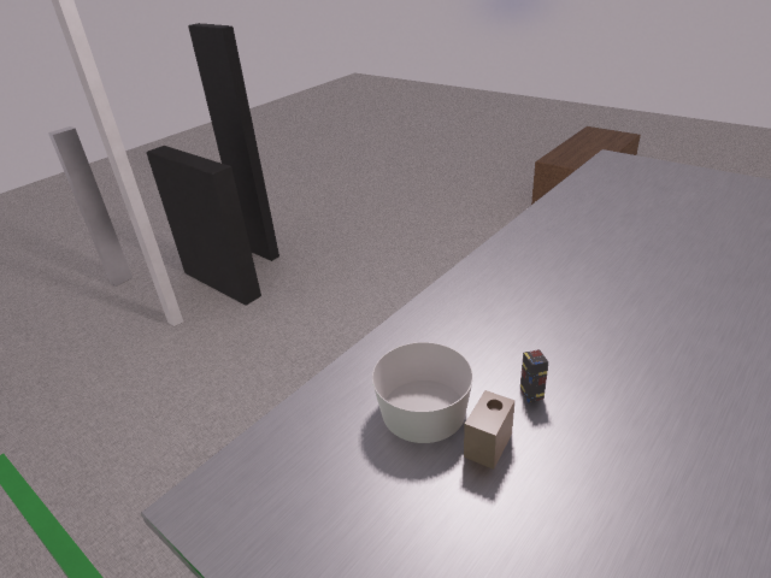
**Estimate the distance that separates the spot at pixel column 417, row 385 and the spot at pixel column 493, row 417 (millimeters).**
200 mm.

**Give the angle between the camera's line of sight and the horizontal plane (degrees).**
34°.

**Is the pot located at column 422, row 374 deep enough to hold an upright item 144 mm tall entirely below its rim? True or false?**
False.

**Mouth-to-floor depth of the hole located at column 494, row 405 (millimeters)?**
13 mm.

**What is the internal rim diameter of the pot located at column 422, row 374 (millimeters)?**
163 mm.

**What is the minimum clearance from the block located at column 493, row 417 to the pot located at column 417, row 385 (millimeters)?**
20 mm.

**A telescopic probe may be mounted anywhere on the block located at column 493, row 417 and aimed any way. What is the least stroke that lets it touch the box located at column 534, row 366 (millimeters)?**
76 mm.

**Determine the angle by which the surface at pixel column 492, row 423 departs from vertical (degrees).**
90°.

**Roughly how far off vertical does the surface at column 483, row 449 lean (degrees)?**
0°.

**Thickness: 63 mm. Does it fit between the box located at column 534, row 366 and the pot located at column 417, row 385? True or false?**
True.

